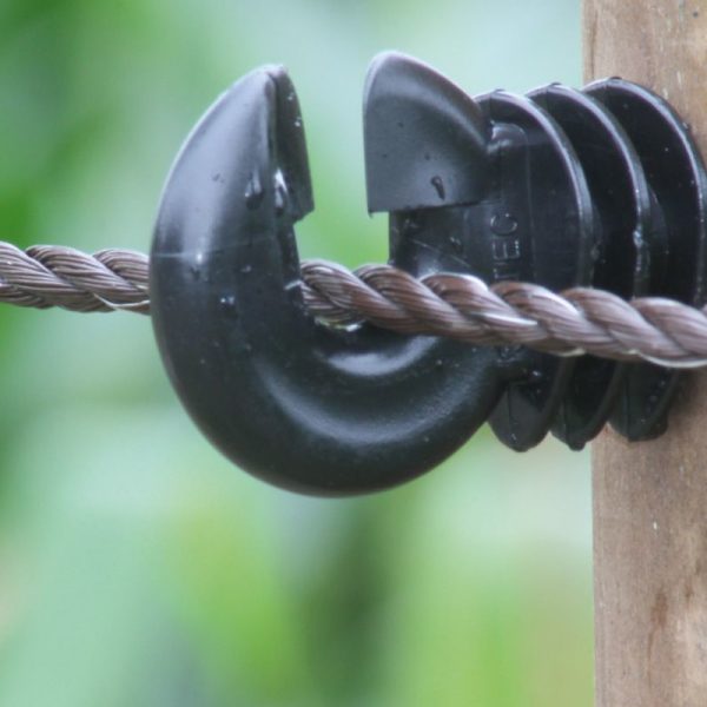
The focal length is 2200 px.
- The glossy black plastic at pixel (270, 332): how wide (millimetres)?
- 38 millimetres.
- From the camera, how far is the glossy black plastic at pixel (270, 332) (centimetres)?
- 20.9 centimetres.
